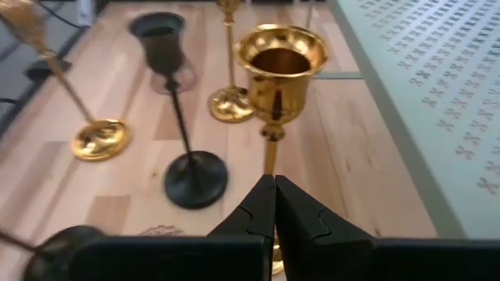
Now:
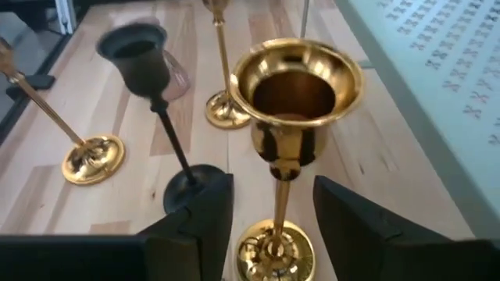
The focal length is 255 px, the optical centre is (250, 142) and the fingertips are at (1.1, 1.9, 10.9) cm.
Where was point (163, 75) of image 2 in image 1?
[178, 56]
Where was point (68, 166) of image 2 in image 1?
[77, 142]
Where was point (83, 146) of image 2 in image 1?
[93, 125]
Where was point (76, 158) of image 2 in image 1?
[85, 135]
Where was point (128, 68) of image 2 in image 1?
[151, 45]
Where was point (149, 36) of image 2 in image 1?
[170, 23]
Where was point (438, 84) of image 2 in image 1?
[418, 99]
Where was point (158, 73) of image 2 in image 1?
[175, 54]
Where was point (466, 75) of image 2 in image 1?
[444, 94]
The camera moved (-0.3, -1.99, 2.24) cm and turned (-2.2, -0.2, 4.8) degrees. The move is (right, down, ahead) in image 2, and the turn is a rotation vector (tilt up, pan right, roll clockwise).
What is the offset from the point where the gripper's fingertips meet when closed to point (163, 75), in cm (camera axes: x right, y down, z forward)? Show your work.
In image 1: (178, 56)
Lens distortion: small
Without the rotation = (178, 56) rotated by (2.2, 0.2, -4.8) degrees = (171, 51)
Disparity in y = 51 - 75 = -24 px
Pixels from centre = 51 - 142 = -91 px
Depth = (focal length * move down - pixels from centre * move ahead) / disparity = (255 * (-1.99) - (-91) * 2.24) / (-24) = (-507.45 - (-203.84)) / (-24) = -303.61 / (-24) = 12.7 cm
Right of the camera = (x - centre x) * depth / focal length = (163 - 250) * 12.7 / 255 = -4.3 cm
Down from the camera = (y - centre y) * depth / focal length = (75 - 142) * 12.7 / 255 = -3.3 cm
From the fingertips = (right, down, depth) - fingertips = (-4.3, -3.3, 12.7) - (1.1, 1.9, 10.9) = (-5.4, -5.2, 1.8) cm
Would the fingertips close on that exact spot? no
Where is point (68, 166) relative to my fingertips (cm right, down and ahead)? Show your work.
In image 1: (77, 142)
Lens distortion: small
Without the rotation = (77, 142) rotated by (2.2, 0.2, -4.8) degrees = (79, 147)
Disparity in y = 147 - 166 = -19 px
Pixels from centre = 147 - 142 = 5 px
Depth = (focal length * move down - pixels from centre * move ahead) / disparity = (255 * (-1.99) - 5 * 2.24) / (-19) = (-507.45 - 11.2) / (-19) = -518.65 / (-19) = 27.3 cm
Right of the camera ~ -19.8 cm
Down from the camera ~ 2.6 cm
From the fingertips = (right, down, depth) - fingertips = (-19.8, 2.6, 27.3) - (1.1, 1.9, 10.9) = (-20.9, 0.7, 16.4) cm
Would the fingertips close on that exact spot? no
